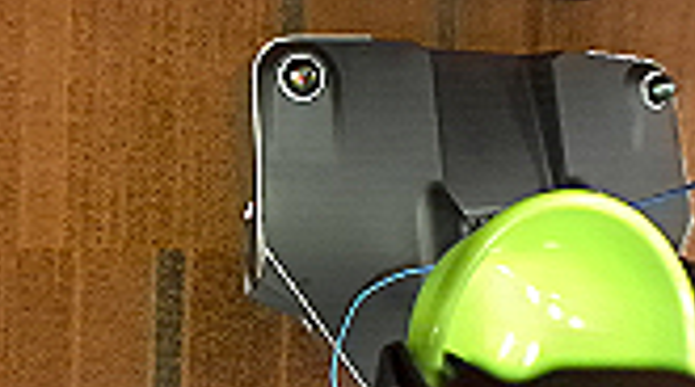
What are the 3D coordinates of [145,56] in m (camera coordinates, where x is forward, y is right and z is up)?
(0.659, -0.350, 0.237)

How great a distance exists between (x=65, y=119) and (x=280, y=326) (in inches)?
20.28

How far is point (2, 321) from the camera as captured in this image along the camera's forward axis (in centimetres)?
61.7

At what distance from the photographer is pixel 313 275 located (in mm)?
413

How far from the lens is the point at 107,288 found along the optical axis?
0.65 metres

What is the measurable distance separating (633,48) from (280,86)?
959 millimetres

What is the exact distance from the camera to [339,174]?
442 millimetres

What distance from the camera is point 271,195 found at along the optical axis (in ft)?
1.39

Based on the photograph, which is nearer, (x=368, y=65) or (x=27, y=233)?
(x=368, y=65)

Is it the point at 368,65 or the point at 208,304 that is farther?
the point at 208,304

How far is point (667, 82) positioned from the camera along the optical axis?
0.57 meters

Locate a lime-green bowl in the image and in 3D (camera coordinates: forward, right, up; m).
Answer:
[558,296], at (0.146, 0.080, -0.039)

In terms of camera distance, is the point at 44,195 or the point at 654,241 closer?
the point at 654,241

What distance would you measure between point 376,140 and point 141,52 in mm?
476

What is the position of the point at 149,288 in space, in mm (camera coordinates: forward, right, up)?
(667, -347, -166)

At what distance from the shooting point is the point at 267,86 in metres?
0.44

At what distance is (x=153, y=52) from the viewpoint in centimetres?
66.2

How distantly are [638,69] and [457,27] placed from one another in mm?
354
